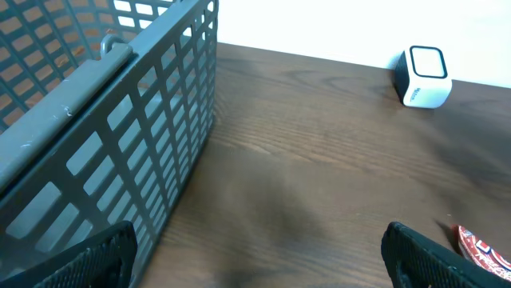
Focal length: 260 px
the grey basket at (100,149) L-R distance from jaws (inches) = left by 4
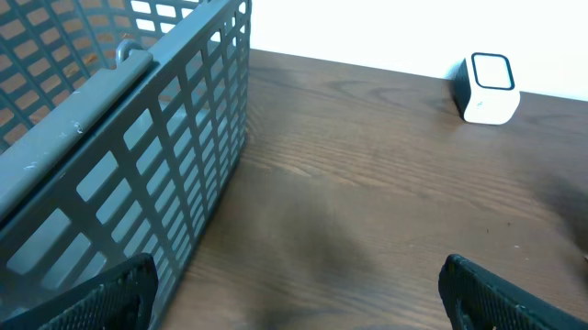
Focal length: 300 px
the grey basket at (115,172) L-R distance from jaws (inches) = left by 4
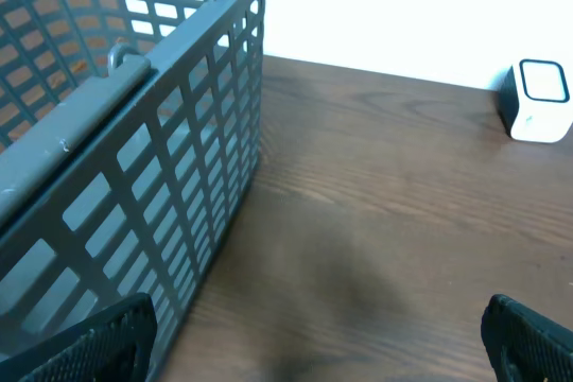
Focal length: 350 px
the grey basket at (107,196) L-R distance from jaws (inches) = left by 4
